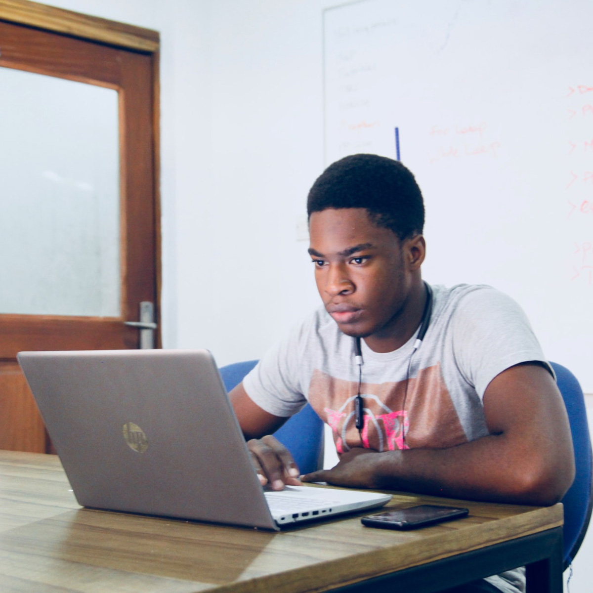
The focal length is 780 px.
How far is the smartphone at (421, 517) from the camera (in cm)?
82.6
